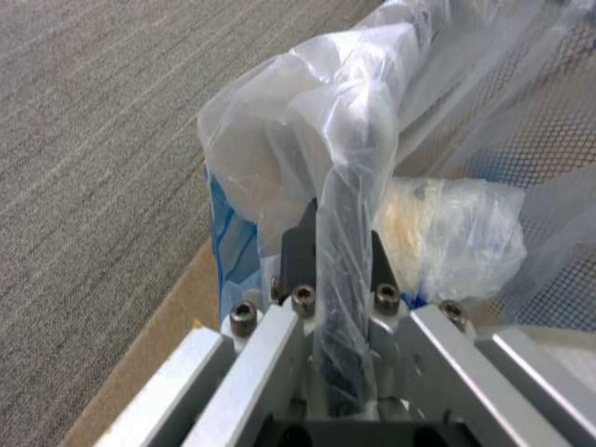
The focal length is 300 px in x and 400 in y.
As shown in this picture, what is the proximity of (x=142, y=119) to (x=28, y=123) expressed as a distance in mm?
187

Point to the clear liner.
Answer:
(347, 143)

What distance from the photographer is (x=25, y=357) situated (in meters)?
0.402

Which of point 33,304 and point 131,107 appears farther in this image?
point 131,107

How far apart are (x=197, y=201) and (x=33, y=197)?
0.844ft

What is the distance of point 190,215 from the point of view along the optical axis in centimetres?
54.1

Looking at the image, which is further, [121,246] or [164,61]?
[164,61]

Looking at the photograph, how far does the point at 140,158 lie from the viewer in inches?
22.12

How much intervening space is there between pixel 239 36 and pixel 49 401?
686mm

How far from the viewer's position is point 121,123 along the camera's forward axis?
0.583 m

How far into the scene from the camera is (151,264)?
1.612 feet

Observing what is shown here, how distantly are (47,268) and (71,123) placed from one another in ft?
0.736

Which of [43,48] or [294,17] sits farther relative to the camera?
[294,17]

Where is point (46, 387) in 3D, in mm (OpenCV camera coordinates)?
(-332, 160, 395)

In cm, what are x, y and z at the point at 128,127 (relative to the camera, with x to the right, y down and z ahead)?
(-32.8, -14.4, 58.3)

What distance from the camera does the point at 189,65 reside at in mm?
689

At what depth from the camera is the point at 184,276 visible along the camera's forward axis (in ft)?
1.629

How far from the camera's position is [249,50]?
2.499 feet
